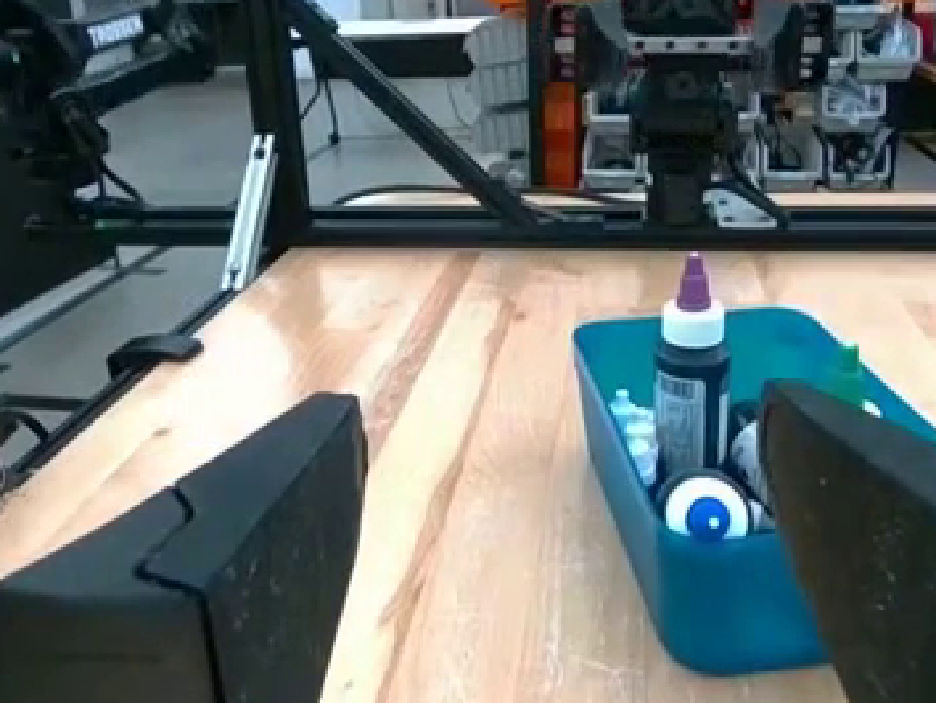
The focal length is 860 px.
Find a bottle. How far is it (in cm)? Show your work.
Position in the image: (694, 358)
Edge pixels: (658, 365), (729, 363)
Span in pixels = sqrt((729 - 658)^2 + (365 - 363)^2) = 71 px
Real span ≈ 2.8 cm
Distance = focal length * real span / span in pixels = 860 * 2.8 / 71 = 33.9 cm
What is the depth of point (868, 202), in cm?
78.0
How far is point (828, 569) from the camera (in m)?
0.089
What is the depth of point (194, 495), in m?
0.072
